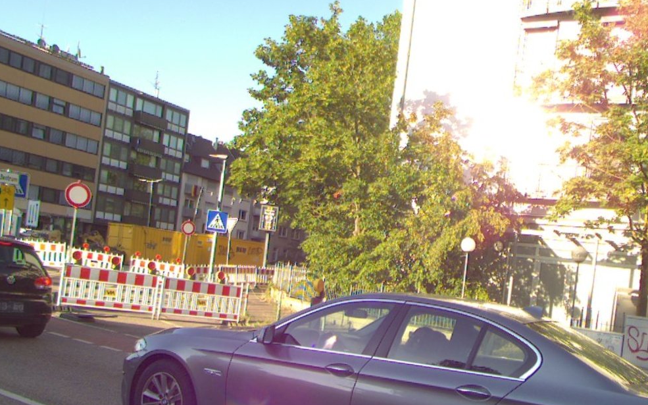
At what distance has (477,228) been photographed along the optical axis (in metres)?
16.1

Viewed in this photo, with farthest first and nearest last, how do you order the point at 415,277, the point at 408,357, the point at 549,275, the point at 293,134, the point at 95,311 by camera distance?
the point at 293,134, the point at 549,275, the point at 415,277, the point at 95,311, the point at 408,357

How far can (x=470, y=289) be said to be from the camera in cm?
1730

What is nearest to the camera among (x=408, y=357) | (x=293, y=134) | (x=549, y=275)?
(x=408, y=357)

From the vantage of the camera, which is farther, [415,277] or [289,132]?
[289,132]

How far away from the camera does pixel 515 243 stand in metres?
19.9

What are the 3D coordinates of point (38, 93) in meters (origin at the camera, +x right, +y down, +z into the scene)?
(-26.90, -9.67, 65.92)

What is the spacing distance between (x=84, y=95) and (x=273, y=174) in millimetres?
52728

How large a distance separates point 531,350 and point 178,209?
260 ft

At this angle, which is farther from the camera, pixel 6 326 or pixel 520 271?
pixel 520 271

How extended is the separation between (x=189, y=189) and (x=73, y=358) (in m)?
73.3

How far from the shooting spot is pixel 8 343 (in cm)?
973

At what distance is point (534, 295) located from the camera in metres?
19.4

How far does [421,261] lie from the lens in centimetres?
1735

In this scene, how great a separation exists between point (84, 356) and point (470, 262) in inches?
450

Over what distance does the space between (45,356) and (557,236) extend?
13213 millimetres

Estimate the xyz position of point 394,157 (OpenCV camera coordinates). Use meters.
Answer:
(2.04, -1.22, 18.64)

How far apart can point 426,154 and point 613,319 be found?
6.45 m

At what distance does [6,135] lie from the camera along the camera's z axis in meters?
63.3

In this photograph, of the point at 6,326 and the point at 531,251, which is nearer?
the point at 6,326

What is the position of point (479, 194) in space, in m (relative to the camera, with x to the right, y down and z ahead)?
(4.47, -0.21, 18.46)

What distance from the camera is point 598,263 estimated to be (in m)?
18.5

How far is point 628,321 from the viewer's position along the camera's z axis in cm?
1266
